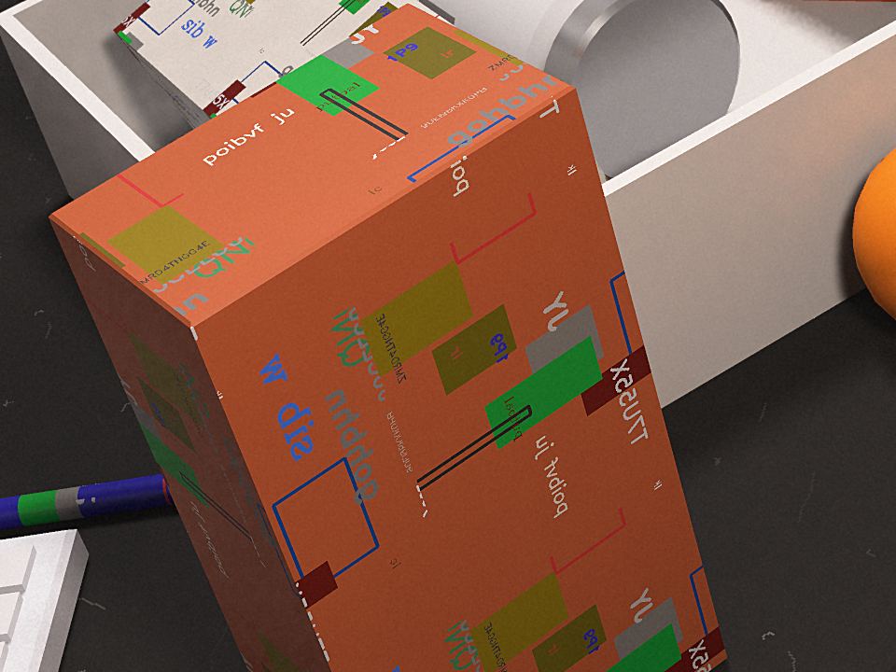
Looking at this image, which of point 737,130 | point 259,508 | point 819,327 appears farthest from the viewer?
point 819,327

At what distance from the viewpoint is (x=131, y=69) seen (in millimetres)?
833

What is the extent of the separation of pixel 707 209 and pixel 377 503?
0.600 feet

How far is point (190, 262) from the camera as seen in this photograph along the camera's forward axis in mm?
473

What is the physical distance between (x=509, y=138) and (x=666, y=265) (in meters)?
0.174

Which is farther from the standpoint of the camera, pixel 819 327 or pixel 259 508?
pixel 819 327

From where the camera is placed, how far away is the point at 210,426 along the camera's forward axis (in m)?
0.485

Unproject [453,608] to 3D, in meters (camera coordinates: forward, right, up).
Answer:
(0.528, 0.001, -0.061)

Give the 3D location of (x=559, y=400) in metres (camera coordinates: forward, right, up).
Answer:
(0.521, 0.025, -0.014)

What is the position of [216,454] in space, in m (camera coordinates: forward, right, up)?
(0.494, -0.048, -0.025)

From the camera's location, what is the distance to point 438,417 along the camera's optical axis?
0.503m

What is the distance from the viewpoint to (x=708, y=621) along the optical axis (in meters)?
0.580

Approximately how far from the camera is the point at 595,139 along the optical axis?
0.729m

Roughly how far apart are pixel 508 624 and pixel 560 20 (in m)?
0.246

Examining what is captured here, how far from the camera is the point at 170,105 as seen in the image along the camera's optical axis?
0.847 m

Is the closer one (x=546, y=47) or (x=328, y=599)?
(x=328, y=599)

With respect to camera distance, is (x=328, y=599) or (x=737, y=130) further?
(x=737, y=130)

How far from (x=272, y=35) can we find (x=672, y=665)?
0.262 metres

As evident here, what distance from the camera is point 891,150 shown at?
2.206ft

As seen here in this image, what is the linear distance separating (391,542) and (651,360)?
0.566 ft

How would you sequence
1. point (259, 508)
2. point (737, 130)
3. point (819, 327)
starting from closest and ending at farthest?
1. point (259, 508)
2. point (737, 130)
3. point (819, 327)

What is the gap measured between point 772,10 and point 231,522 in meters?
0.374

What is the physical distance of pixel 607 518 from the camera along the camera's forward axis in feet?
1.788
